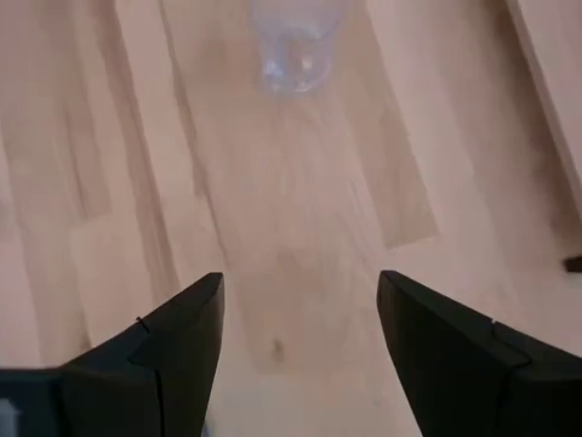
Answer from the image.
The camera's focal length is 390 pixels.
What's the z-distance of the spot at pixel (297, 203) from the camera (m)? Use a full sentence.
The camera sees the spot at pixel (297, 203) at a depth of 0.354 m.
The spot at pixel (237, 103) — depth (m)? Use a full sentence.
From where the picture was taken, the spot at pixel (237, 103) is about 0.365 m away.
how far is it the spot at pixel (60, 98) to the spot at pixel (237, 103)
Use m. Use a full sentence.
The segment joining the spot at pixel (60, 98) and the spot at pixel (237, 103) has a length of 0.176 m.
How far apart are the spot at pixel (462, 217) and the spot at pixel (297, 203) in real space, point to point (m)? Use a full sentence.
The segment joining the spot at pixel (462, 217) and the spot at pixel (297, 203) has a length of 0.144 m.
